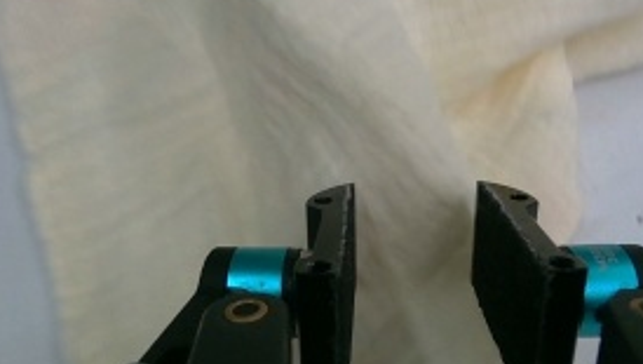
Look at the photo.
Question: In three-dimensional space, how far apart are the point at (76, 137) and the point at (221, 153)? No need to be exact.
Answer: 2 inches.

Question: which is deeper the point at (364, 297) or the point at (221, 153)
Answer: The point at (221, 153).

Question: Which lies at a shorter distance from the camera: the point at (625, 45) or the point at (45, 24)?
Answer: The point at (625, 45).

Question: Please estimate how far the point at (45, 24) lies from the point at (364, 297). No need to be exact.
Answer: 6 inches.

